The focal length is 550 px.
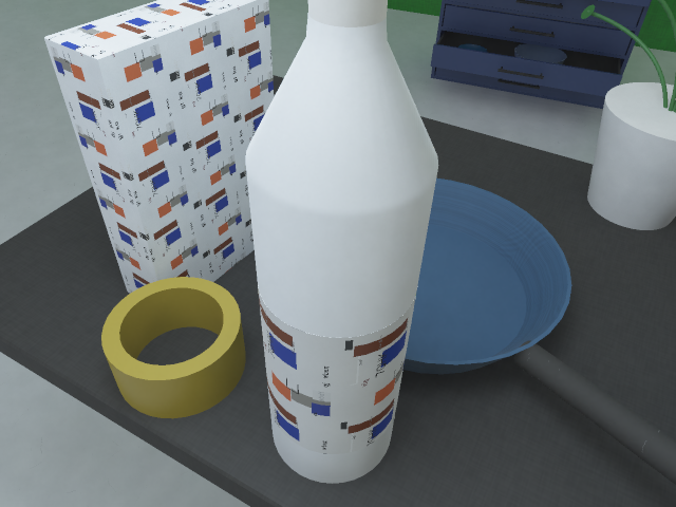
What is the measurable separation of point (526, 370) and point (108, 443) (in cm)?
94.5

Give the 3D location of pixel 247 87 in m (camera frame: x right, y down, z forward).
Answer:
(-0.073, -0.134, 0.444)

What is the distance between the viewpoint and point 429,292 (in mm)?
508

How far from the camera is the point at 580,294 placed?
0.517 m

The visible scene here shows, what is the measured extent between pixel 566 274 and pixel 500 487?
191mm

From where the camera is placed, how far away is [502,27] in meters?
2.139

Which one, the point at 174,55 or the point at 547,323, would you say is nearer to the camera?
the point at 174,55

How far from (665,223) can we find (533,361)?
300 millimetres

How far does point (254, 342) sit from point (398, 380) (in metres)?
0.167

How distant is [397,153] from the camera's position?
0.726ft

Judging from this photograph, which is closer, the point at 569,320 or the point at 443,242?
the point at 569,320

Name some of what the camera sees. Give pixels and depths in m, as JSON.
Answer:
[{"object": "box", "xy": [170, 129], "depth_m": 0.395}, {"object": "bottle", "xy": [338, 240], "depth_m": 0.230}]

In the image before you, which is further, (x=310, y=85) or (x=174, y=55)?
(x=174, y=55)

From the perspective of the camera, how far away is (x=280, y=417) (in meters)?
0.349

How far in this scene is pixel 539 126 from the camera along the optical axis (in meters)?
2.087

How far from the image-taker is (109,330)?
40.8cm

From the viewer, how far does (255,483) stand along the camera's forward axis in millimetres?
374

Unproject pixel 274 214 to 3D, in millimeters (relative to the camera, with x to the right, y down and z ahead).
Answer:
(-27, -16, 234)
